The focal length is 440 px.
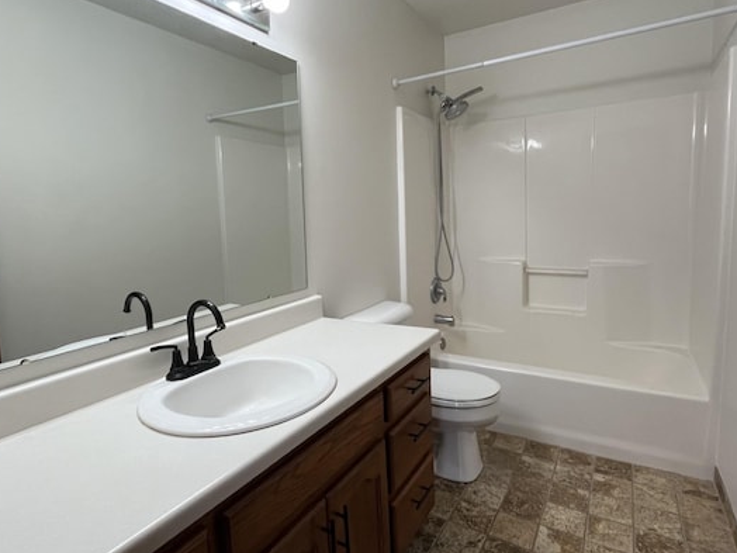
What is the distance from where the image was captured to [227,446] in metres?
0.82

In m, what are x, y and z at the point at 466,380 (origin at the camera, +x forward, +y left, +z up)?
(2.03, -0.45, -0.48)

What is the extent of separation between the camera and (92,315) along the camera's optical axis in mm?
1088

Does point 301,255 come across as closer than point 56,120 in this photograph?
No

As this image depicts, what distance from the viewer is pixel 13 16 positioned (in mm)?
935

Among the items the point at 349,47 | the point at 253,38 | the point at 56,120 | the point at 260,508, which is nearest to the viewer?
the point at 260,508

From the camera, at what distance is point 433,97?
9.26 feet

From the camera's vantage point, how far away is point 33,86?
0.96 m

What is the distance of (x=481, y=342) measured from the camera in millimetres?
2992

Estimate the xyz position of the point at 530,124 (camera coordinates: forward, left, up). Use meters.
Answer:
(2.74, -1.02, 0.95)

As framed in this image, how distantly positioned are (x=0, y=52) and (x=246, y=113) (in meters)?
0.72

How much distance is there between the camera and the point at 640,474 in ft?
6.50

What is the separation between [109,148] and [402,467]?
1.24m

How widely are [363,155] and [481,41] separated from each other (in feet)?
4.54

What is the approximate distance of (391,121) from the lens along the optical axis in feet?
7.72

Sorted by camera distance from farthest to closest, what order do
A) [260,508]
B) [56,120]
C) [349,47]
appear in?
[349,47] > [56,120] > [260,508]

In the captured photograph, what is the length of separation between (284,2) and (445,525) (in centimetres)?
200

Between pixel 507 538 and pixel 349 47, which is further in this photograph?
pixel 349 47

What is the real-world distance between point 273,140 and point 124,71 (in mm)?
578

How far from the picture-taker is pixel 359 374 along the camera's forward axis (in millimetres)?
1171

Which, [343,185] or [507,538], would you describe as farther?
[343,185]

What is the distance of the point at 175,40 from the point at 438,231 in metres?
2.00

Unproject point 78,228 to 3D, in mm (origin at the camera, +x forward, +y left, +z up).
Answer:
(1062, 714, 118)
